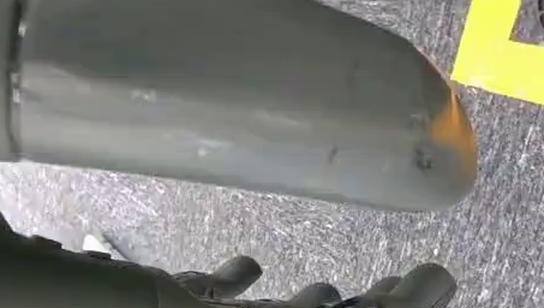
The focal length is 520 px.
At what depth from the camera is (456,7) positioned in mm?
640

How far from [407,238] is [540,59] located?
0.915ft

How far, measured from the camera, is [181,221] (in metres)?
1.085

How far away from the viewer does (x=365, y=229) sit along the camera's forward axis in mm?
743

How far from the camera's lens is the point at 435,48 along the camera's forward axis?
66.7 centimetres

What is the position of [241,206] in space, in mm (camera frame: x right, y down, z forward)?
(-53, 96, 942)

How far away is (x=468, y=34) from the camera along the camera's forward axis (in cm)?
62.8

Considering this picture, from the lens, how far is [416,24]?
68.5 centimetres

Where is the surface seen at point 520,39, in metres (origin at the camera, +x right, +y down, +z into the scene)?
(0.283, -0.130, 0.580)

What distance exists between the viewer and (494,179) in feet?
1.975

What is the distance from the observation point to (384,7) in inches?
28.42

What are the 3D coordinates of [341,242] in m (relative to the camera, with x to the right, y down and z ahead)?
(0.106, 0.134, 0.776)

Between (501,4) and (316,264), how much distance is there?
0.455 metres

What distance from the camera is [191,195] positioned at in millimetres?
1058
